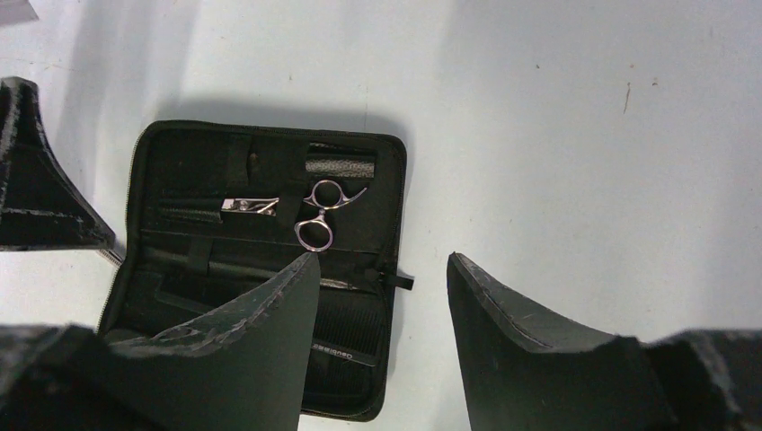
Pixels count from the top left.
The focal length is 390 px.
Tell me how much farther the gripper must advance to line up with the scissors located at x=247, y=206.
I'd say 11.7 cm.

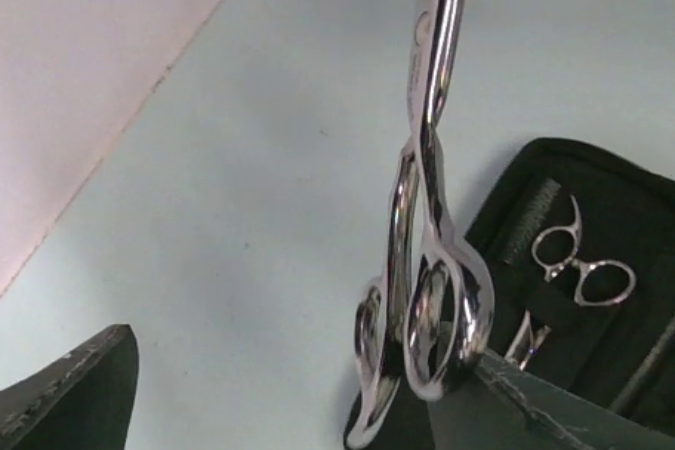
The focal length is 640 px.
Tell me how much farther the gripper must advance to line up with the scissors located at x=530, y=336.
I'd say 9.9 cm.

